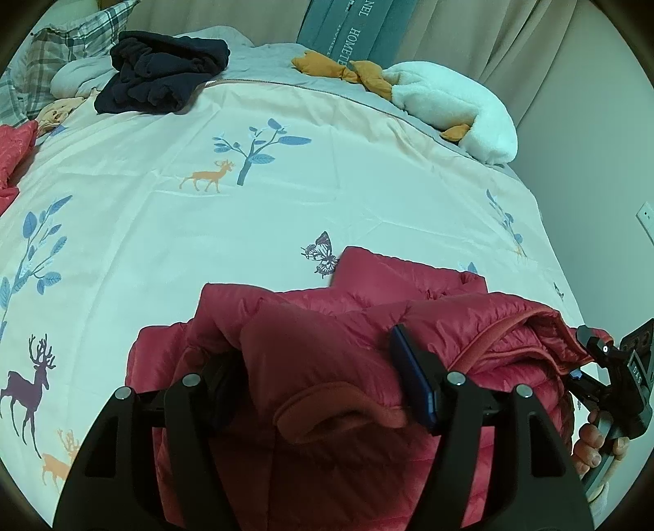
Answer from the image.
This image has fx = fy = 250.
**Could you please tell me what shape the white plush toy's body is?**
Rounded and roughly oval

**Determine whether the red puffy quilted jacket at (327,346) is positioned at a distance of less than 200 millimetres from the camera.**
Yep

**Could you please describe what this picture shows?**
A black gripper handles a red quilted jacket over a bed with a pale sheet printed with deer and trees, while another black gripper with a hand on it reaches in from the right, and dark folded clothing and a white plush toy lie at the far end.

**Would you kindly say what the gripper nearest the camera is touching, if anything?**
The gripper's black jaws are touching a red quilted jacket.

